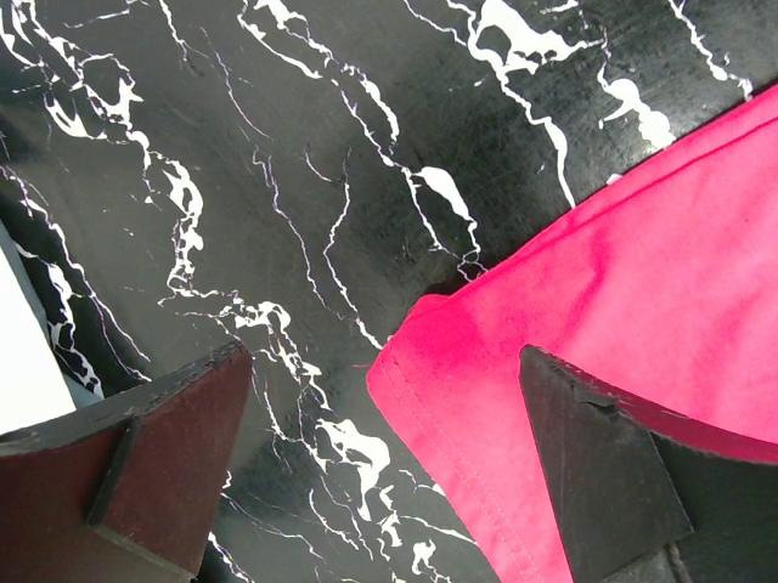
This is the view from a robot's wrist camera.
Compared with the fingertips, the hemmed red cloth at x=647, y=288 sits off to the side by 9.4 cm right.
Along the camera's viewing axis, the hemmed red cloth is 16.9 cm out.
Centering the tool tip on the grey garment at x=82, y=394 calls for a sideways translation of 18.1 cm left.
